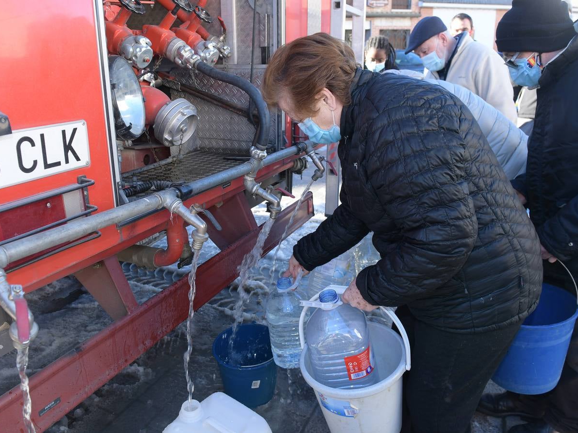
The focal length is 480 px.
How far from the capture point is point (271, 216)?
2889 mm

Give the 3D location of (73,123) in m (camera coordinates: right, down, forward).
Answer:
(-0.76, -0.33, 1.69)

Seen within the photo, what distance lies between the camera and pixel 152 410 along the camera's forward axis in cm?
245

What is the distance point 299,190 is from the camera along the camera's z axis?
239 inches

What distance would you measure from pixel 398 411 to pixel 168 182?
60.2 inches

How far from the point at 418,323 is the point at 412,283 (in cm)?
39

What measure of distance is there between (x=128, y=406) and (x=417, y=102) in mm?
2092

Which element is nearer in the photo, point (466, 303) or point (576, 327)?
point (466, 303)

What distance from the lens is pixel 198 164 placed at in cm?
319

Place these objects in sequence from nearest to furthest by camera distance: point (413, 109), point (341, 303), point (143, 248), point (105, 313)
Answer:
point (413, 109)
point (341, 303)
point (143, 248)
point (105, 313)

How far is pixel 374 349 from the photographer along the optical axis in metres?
2.18

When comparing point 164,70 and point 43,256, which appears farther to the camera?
point 164,70

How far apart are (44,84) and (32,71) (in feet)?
0.18

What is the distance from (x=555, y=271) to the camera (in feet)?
7.18

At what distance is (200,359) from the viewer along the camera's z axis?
2.88 metres

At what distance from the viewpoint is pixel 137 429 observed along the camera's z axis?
2.32 meters

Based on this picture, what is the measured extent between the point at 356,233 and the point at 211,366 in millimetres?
1342

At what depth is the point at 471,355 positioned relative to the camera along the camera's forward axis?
5.65 feet

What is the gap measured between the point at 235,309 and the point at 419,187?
2126mm

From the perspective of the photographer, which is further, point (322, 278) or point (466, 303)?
point (322, 278)

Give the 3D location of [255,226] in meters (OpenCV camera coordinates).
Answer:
(-0.22, 0.07, 3.11)

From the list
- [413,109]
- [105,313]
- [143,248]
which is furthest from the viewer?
[105,313]

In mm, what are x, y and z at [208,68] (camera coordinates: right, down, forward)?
(-472, -875, 2803)
